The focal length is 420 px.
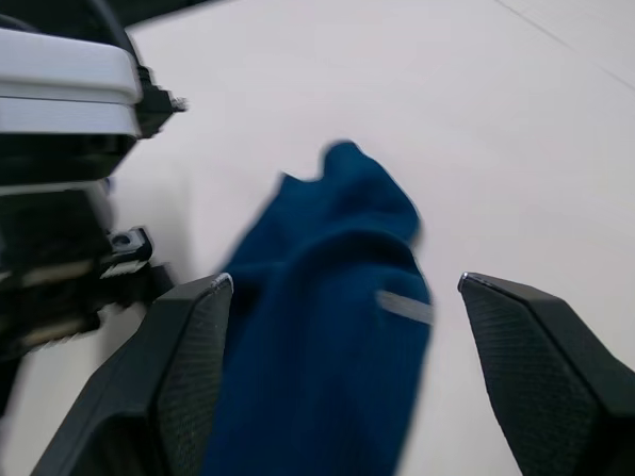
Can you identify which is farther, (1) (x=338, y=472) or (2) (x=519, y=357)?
(1) (x=338, y=472)

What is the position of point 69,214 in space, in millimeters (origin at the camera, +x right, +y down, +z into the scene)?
(-85, -8, 141)

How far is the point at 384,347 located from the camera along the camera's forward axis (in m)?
0.178

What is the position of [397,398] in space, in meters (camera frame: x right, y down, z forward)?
(0.032, 0.064, 0.164)

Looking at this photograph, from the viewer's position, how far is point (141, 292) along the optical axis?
0.584ft

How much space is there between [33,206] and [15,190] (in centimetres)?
1.1

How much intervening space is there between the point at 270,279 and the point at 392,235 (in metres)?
0.065

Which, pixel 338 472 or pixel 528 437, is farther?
pixel 338 472

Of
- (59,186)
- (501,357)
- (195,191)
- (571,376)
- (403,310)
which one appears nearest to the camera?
(571,376)

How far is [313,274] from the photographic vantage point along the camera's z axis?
0.203 meters

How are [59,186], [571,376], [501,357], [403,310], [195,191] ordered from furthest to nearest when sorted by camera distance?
[195,191]
[403,310]
[59,186]
[501,357]
[571,376]

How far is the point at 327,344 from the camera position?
0.180 m

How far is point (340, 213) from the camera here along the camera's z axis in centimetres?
23.5

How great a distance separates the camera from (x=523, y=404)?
0.240ft

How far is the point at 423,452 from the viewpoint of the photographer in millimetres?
149

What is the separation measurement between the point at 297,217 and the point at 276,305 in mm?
66

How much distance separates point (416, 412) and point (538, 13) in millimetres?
356

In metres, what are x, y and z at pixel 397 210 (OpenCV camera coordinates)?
(0.044, -0.015, 0.231)

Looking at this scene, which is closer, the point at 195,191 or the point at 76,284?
the point at 76,284

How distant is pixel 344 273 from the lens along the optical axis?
0.204 metres

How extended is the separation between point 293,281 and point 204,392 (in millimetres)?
122

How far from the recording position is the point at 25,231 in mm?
129
